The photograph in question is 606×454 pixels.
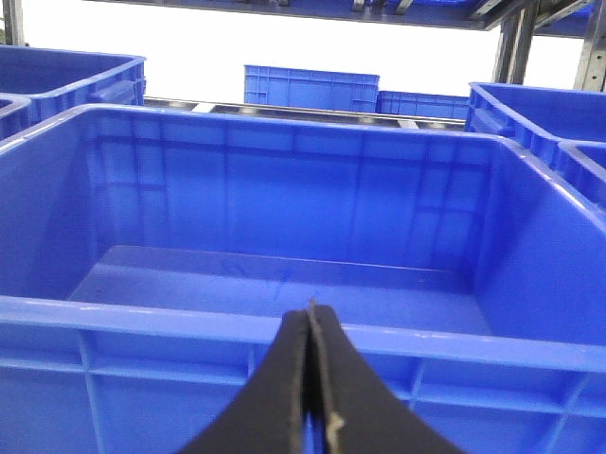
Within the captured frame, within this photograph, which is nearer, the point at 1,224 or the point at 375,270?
the point at 1,224

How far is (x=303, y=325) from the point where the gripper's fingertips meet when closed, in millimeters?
17

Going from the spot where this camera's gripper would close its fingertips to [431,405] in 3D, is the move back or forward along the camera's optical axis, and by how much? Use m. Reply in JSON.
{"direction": "forward", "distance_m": 0.080}

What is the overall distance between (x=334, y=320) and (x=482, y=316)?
1.265 ft

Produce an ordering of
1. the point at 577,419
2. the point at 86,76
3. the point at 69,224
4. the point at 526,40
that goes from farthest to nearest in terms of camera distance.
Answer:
the point at 526,40
the point at 86,76
the point at 69,224
the point at 577,419

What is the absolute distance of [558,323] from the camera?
0.329 meters

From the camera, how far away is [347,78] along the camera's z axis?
1.374 metres

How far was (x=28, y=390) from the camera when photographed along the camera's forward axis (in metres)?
0.205

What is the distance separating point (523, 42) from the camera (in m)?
1.654

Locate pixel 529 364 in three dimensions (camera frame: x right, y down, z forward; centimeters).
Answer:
(8.5, 5.6, 17.8)

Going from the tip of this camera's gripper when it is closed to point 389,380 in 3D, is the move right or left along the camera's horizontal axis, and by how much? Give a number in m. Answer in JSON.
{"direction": "right", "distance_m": 0.034}

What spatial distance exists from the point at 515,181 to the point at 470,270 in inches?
4.76

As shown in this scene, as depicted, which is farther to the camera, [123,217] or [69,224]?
[123,217]

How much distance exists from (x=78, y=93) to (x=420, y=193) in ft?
1.320

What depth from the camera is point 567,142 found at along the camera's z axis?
46.1 centimetres

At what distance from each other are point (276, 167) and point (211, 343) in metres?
0.303

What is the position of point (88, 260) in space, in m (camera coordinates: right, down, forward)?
(-0.220, 0.044, 0.471)

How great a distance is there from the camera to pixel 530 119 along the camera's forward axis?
2.429 feet

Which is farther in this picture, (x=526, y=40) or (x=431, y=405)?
(x=526, y=40)

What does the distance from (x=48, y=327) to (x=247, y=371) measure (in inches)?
3.20

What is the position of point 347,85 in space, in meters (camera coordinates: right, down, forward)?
(0.120, -0.390, 1.379)

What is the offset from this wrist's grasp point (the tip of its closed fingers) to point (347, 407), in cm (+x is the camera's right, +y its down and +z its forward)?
(0.6, -0.2, -4.4)

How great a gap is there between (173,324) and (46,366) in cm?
6.0

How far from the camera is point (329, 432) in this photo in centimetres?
6.7

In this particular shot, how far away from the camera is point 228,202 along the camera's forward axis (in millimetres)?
492

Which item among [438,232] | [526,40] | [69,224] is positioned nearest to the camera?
[69,224]

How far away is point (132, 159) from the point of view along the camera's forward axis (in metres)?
0.477
